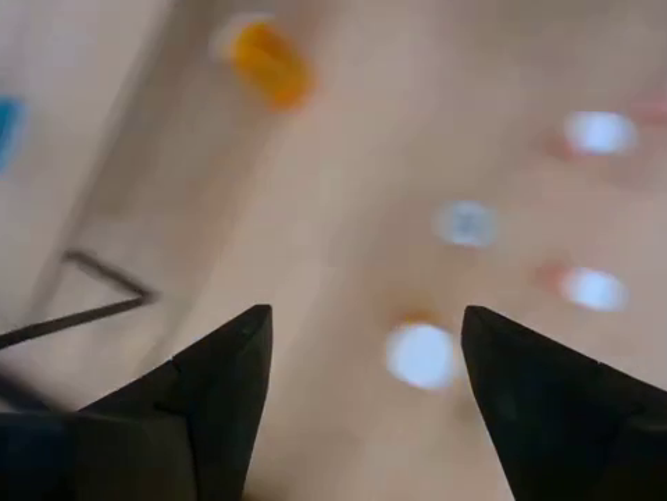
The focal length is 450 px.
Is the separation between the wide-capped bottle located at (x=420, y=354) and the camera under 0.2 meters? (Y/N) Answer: N
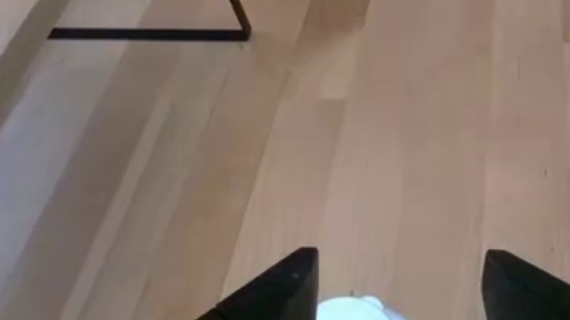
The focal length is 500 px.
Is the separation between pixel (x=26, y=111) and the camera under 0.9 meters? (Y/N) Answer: Y
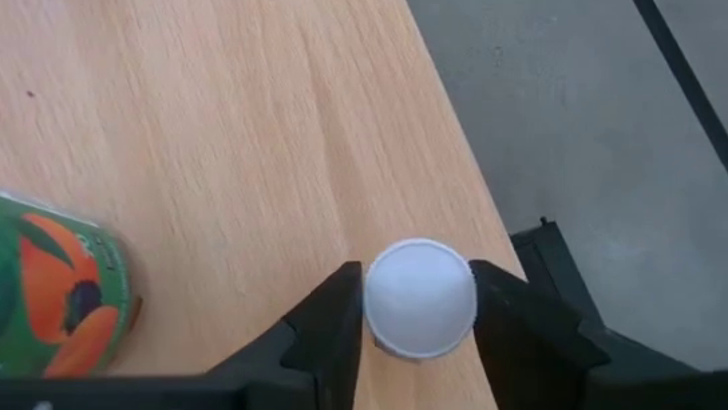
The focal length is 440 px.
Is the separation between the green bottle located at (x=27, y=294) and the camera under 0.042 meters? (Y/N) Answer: N
